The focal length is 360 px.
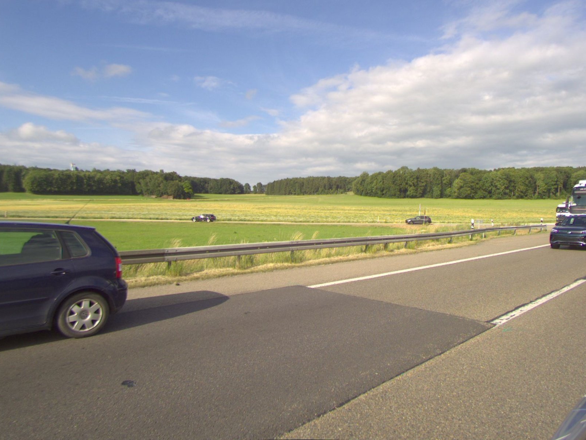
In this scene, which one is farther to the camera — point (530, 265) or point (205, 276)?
point (530, 265)

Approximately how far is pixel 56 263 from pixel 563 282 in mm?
9766

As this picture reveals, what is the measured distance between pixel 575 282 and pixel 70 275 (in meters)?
9.79

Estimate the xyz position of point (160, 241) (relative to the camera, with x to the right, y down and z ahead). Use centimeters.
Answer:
(-1267, 200, 3545)

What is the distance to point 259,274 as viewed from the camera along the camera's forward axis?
9421mm

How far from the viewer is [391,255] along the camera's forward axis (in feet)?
46.6

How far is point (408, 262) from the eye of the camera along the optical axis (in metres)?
12.0

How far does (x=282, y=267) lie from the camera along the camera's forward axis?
1073 centimetres

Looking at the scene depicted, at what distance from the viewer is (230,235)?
4296cm

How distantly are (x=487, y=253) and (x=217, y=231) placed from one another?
40.0 m

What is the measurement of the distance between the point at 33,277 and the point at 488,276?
9.36m

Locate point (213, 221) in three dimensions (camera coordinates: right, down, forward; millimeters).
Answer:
(-15042, 231, 69506)

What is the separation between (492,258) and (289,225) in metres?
50.7

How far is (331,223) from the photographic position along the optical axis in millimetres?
63080

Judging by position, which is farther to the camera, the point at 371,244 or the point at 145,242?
the point at 145,242

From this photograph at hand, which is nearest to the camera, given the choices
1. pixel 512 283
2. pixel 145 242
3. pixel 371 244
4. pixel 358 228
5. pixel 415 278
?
pixel 512 283

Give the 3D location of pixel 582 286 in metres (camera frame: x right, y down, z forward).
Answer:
(6.18, 1.37, 7.58)

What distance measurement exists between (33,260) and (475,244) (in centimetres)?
1994

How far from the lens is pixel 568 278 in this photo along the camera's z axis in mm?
8649

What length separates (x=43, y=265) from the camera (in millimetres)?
4380

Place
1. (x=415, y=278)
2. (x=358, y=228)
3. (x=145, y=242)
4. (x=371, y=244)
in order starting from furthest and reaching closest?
(x=358, y=228) → (x=145, y=242) → (x=371, y=244) → (x=415, y=278)

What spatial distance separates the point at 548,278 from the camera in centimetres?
867

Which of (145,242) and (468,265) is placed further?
(145,242)
